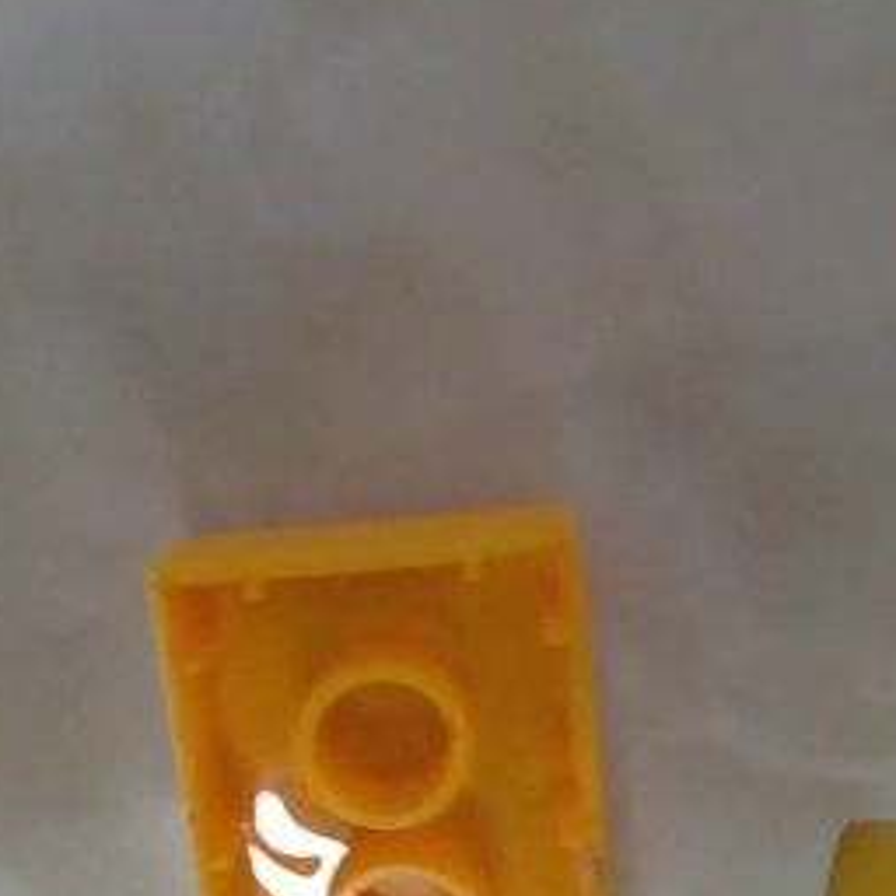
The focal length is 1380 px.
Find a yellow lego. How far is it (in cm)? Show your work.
Location: (379, 687)
Edge pixels: (201, 891), (602, 857)
Span in pixels = sqrt((602 - 201)^2 + (891 - 857)^2) = 402 px
Real span ≈ 3.2 cm
Depth = focal length * real span / span in pixels = 1380 * 3.2 / 402 = 11.0 cm
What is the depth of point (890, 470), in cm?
10.9
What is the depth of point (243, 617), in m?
0.108
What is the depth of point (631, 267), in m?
0.109
